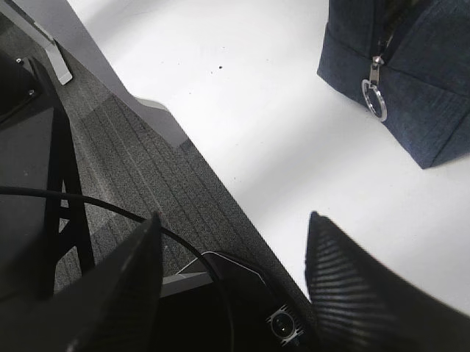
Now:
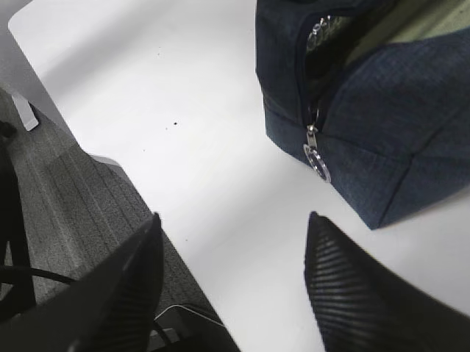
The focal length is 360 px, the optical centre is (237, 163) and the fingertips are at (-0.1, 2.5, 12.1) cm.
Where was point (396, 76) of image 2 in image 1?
out of view
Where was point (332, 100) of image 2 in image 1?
[409, 28]
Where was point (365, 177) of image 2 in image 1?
[426, 114]
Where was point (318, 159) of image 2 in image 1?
[377, 95]
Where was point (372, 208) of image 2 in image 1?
[428, 146]
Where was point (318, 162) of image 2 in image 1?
[377, 98]
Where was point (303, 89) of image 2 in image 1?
[379, 12]
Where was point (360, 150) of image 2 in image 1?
[425, 85]
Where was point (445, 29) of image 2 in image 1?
out of view
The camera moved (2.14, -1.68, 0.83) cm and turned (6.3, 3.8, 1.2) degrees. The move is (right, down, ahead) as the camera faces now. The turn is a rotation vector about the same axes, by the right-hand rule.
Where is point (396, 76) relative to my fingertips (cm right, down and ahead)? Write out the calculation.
Match in image 1: out of view, so can't triangulate
Depth by eye ≈ 16.7 cm
Right of the camera = (x − centre x) × depth ÷ focal length = (396 − 237) × 16.7 ÷ 360 = 7.4 cm
Down from the camera = (y − centre y) × depth ÷ focal length = (76 − 163) × 16.7 ÷ 360 = -4.0 cm
Offset = (right, down, depth) − fingertips = (7.4, -4.0, 16.7) − (-0.1, 2.5, 12.1) = (7.5, -6.5, 4.6) cm
If I closed now, would that point be between the fingertips? no
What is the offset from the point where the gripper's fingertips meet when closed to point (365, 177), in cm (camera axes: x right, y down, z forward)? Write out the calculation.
Match in image 1: (426, 114)
Lens distortion: small
Corrected for the turn = (426, 114) rotated by (-6.3, -3.8, -1.2) degrees = (394, 151)
Shift in x = 394 − 365 = 29 px
Pixels from centre = 394 − 237 = 157 px
Depth = (focal length × move right − pixels from centre × move ahead) ÷ shift = (360 × 2.14 − 157 × 0.83) ÷ 29 = (770.4 − 130.31) ÷ 29 = 640.09 ÷ 29 = 22.1 cm
Right of the camera = (x − centre x) × depth ÷ focal length = (365 − 237) × 22.1 ÷ 360 = 7.9 cm
Down from the camera = (y − centre y) × depth ÷ focal length = (177 − 163) × 22.1 ÷ 360 = 0.9 cm
Offset = (right, down, depth) − fingertips = (7.9, 0.9, 22.1) − (-0.1, 2.5, 12.1) = (8.0, -1.6, 10.0) cm
If I closed now, would that point be between the fingertips? no
